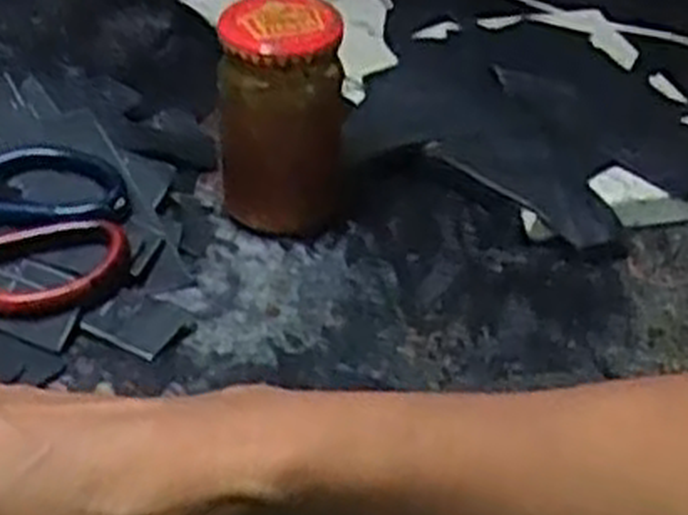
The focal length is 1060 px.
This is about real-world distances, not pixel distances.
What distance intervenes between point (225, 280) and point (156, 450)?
9.45 inches

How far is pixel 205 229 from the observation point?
546 mm

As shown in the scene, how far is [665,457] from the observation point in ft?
0.980

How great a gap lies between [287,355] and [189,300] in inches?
2.36

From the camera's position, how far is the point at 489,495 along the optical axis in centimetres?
29.7

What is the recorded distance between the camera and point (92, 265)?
499mm

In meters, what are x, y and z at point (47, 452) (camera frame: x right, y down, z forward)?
(-0.078, 0.051, 0.276)

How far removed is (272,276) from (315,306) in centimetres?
3.1

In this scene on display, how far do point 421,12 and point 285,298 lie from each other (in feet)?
0.926

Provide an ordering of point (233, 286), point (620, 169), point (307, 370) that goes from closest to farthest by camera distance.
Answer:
point (307, 370), point (233, 286), point (620, 169)

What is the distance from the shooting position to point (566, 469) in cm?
29.5

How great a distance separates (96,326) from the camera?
479 mm

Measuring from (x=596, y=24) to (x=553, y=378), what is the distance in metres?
0.328

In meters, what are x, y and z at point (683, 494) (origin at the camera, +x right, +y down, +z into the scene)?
(0.095, 0.066, 0.300)

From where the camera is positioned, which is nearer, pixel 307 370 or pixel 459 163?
pixel 307 370

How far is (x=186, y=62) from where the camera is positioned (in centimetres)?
67.8

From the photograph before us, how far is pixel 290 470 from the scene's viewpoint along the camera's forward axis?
0.285 m

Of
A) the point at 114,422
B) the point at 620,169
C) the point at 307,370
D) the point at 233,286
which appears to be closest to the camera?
the point at 114,422

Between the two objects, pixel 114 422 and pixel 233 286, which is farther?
pixel 233 286

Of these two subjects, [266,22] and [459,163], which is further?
[459,163]

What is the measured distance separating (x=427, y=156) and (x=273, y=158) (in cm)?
10.2

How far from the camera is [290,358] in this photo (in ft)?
1.549

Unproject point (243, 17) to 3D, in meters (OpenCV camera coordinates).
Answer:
(-0.047, -0.112, 0.493)
